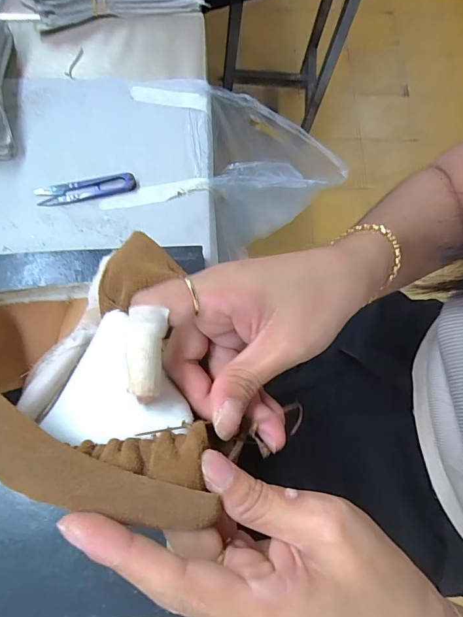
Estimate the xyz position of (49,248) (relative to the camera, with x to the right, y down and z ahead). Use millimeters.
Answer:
(-184, -59, 374)

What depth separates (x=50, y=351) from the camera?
11.90 inches

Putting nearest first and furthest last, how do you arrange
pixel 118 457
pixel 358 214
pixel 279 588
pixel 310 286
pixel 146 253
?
pixel 279 588 < pixel 118 457 < pixel 310 286 < pixel 146 253 < pixel 358 214

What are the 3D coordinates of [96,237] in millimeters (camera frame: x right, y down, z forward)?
(-139, -70, 385)

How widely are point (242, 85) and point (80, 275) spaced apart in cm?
117.3

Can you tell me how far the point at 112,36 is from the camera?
1.547ft

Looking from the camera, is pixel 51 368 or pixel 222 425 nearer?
pixel 222 425

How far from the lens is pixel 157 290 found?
0.538 ft

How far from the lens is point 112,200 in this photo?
39.4cm

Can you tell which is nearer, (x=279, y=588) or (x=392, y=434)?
(x=279, y=588)

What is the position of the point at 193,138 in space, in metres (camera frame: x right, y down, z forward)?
(-0.044, -0.182, 0.431)

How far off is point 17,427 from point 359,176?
4.603ft

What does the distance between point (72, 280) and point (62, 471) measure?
0.244 m

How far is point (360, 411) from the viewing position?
361 mm

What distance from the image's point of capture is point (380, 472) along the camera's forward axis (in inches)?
14.09

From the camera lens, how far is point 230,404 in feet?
0.559

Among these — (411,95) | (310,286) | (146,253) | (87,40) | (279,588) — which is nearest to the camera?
(279,588)

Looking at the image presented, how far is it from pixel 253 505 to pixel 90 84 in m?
0.469

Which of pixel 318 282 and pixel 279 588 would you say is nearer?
pixel 279 588

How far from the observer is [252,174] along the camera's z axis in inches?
17.84

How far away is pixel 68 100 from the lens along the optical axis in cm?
43.4

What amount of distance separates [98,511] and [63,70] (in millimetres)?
489

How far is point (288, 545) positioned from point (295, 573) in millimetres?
11
